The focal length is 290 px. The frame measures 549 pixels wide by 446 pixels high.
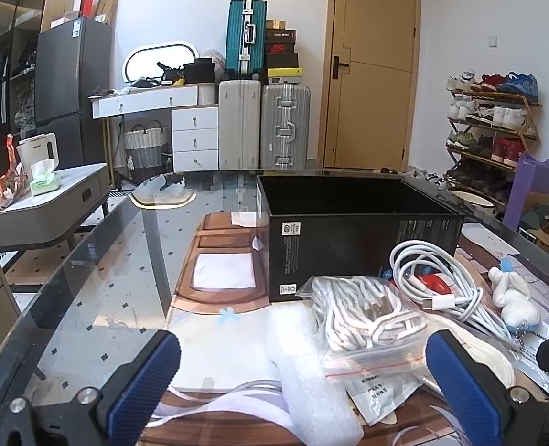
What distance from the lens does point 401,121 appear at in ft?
8.348

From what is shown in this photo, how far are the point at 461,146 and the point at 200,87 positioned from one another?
1826 mm

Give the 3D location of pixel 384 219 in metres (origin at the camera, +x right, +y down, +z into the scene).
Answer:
(0.081, -0.003, 0.205)

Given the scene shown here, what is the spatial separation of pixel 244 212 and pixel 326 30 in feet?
8.063

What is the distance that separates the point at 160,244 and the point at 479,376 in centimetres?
32.9

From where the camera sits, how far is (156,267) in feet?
0.917

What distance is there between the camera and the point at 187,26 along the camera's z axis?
1989 millimetres

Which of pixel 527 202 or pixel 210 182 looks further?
pixel 527 202

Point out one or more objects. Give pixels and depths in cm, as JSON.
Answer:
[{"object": "counter", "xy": [81, 311], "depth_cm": 20.9}, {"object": "open black box", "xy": [353, 215], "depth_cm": 20.1}, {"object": "white foam strip", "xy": [313, 387], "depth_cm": 11.8}]

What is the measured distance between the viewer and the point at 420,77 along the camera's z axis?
7.581 ft

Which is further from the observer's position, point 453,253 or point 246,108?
point 246,108

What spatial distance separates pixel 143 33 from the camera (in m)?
1.957

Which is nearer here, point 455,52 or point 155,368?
point 155,368

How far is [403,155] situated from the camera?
2692mm

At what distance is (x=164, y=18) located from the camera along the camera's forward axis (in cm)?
192.9

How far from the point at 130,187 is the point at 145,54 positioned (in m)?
1.139

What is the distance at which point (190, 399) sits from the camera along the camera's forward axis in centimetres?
14.1

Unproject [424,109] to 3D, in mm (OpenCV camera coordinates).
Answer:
(1358, -1098, 2340)
